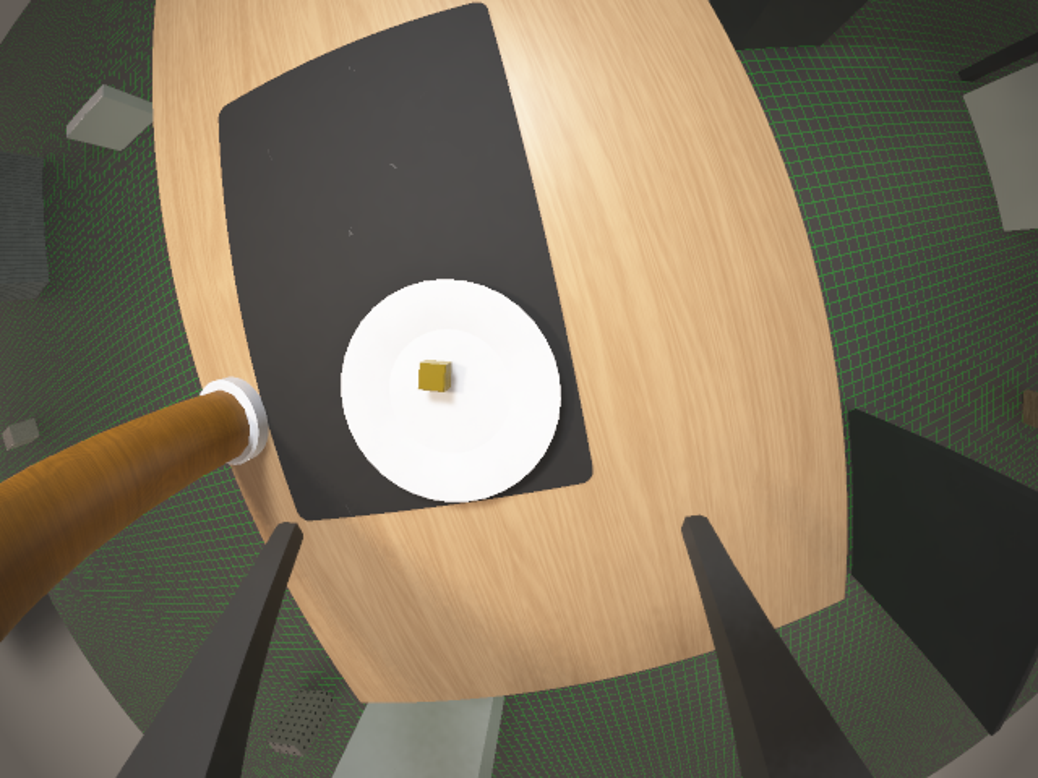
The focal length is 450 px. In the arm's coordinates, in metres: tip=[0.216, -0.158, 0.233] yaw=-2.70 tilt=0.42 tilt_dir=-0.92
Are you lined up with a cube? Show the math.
Cube: pixel (435, 375)
Spot straight below the gripper: (536, 376)
Gap right in the image ≈ -0.080 m
Gap up in the image ≈ 0.005 m
Image right, in the arm's axes = (cos(yaw), sin(yaw)) = (cos(-2.70), sin(-2.70)) = (-0.904, -0.427)
Image up, in the arm's axes = (-sin(yaw), cos(yaw)) = (0.427, -0.904)
Move = gap right × image right + gap up × image up = -0.080 × (-0.904, -0.427) + 0.005 × (0.427, -0.904) = (0.074, 0.030) m
New position = tip + move = (0.216, -0.158) + (0.074, 0.030) = (0.290, -0.128) m
Length of the move = √(0.074² + 0.030²) = 0.080 m
Lined up (within 0.02 m)? 0.080 ≥ 0.02, so no
